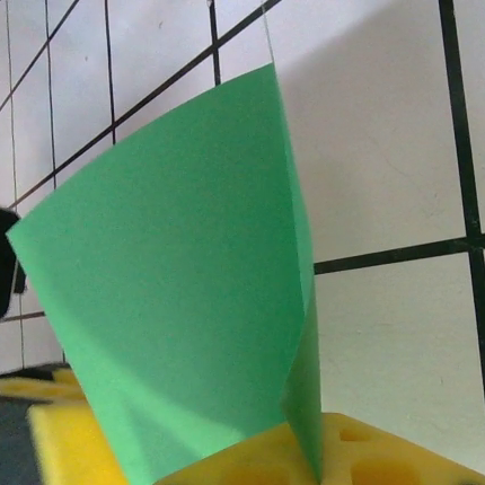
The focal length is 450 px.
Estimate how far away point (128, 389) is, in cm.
10.2
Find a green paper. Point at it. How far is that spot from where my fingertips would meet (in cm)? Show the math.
Where the fingertips would meet: pixel (318, 439), depth: about 9.3 cm
Green paper: pixel (167, 259), depth: about 9.9 cm
Forward = object depth - fingertip depth = 9.9 - 9.3 = 0.6 cm
Right of the fingertips: about -3.4 cm
Down from the fingertips: about -3.8 cm
Distance = sqrt(forward^2 + right^2 + down^2) = sqrt(0.6^2 + (-3.4)^2 + (-3.8)^2) = 5.1 cm
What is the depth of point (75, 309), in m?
0.103
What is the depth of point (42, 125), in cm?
33.9
